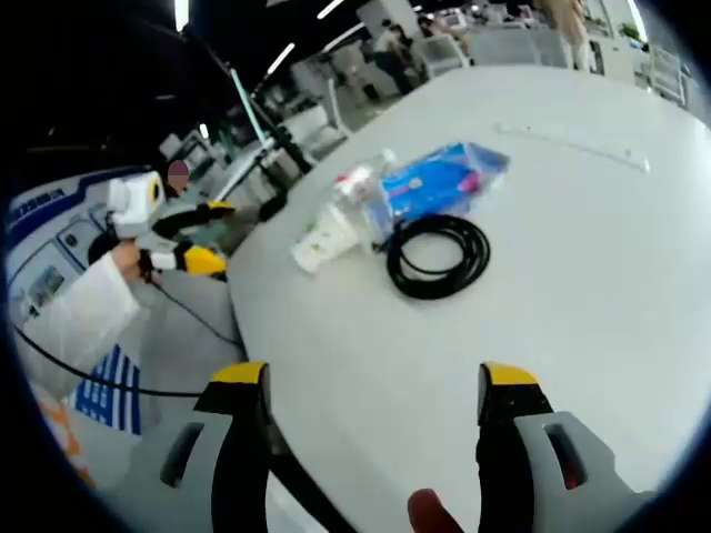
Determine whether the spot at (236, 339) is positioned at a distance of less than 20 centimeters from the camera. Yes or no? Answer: No
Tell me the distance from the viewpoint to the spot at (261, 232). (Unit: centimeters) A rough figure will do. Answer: Close to 55 centimeters.
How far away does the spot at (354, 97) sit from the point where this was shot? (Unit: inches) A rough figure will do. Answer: It's 143 inches away.
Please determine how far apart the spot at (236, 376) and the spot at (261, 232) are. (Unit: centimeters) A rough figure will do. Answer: roughly 53 centimeters
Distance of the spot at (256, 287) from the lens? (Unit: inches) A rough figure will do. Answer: Somewhere near 16 inches.
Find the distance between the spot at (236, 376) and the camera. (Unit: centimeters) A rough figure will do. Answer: Somewhere near 8 centimeters.
